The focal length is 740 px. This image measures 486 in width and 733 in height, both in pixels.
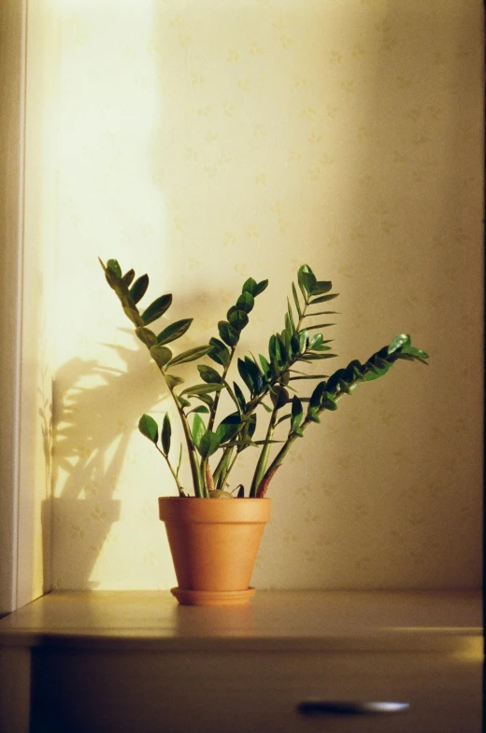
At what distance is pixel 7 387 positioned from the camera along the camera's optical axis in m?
1.14

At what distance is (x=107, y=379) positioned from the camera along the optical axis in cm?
143

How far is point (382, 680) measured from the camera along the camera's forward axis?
3.13 ft

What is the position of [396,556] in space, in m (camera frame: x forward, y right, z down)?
(1.41, 0.29, 0.36)

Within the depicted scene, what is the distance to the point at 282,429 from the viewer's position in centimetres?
142

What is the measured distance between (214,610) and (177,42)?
108 cm

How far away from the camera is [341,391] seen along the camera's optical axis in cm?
124

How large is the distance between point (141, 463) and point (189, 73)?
78 cm

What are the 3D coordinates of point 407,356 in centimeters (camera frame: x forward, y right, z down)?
(123, 27, -2)

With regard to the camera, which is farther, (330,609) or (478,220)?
(478,220)

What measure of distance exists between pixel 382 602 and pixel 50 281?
0.83m

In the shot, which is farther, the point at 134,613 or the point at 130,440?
the point at 130,440

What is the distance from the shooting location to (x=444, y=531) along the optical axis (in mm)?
1415

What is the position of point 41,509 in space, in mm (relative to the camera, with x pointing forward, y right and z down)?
(1317, -357, 253)

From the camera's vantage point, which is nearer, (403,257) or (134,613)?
(134,613)

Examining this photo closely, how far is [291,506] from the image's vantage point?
55.6 inches

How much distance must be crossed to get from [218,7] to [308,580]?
1.14 metres

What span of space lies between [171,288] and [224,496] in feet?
1.44

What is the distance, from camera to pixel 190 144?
1.47 m

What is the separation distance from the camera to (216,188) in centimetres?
146

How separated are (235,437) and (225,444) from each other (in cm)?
2
